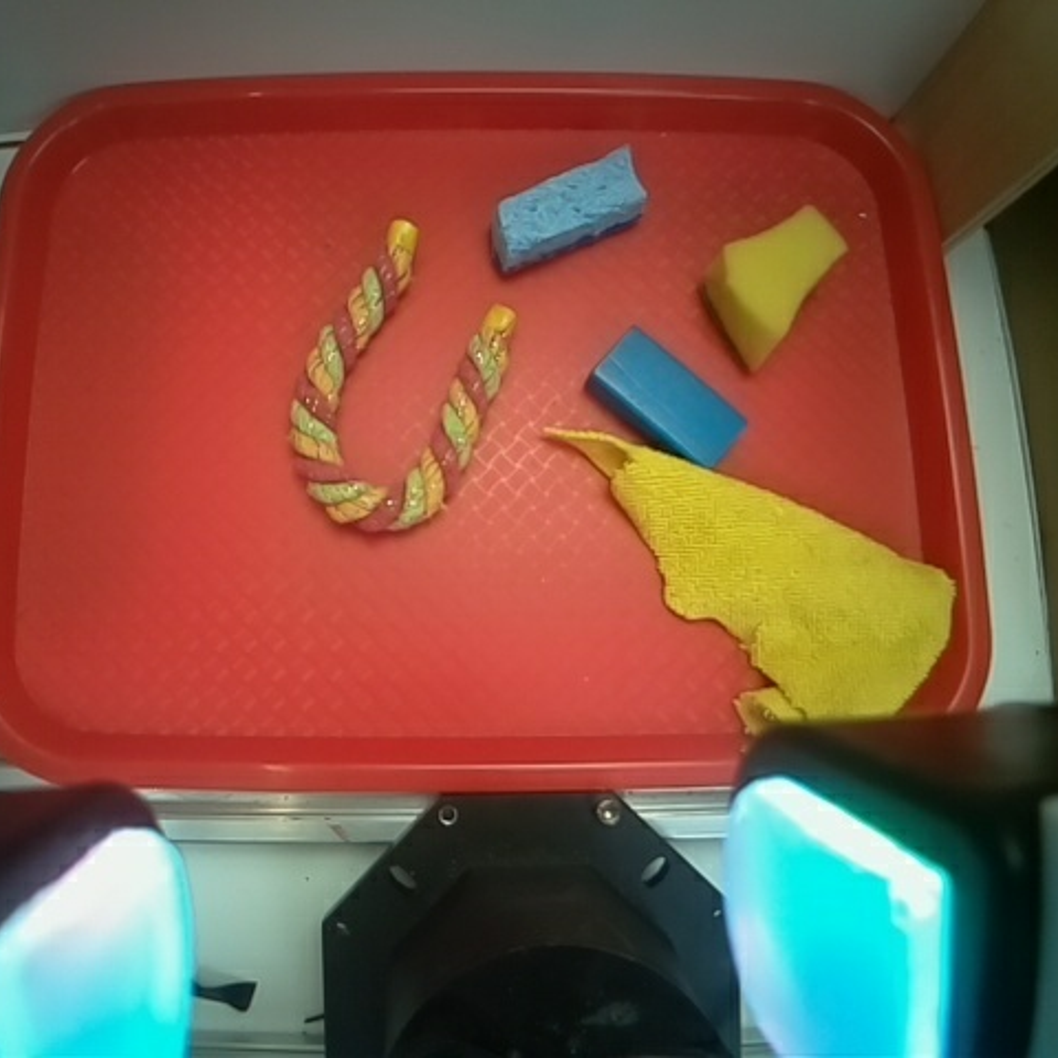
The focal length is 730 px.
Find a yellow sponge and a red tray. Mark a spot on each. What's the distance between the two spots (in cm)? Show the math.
Yellow sponge: at (772, 281), depth ≈ 27.9 cm
Red tray: at (192, 704), depth ≈ 27.6 cm
Difference across the image ≈ 27.8 cm
Depth difference = 27.9 − 27.6 = 0.3 cm
Distance = √(difference across the image² + depth difference²) = √(27.8² + 0.3²) = 27.8 cm
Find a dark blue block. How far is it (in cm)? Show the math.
Pixel: (668, 397)
Edge pixels: (607, 355), (728, 452)
Span in the image = √((728 − 607)² + (452 − 355)²) = 155 px
Actual span ≈ 6.0 cm
Distance = focal length × actual span / span in the image = 730 × 6.0 / 155 = 28.3 cm
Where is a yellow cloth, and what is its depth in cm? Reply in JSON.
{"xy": [801, 583], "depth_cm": 27.3}
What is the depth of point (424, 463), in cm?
28.0
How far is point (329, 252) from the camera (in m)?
0.299
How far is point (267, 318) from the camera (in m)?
0.294
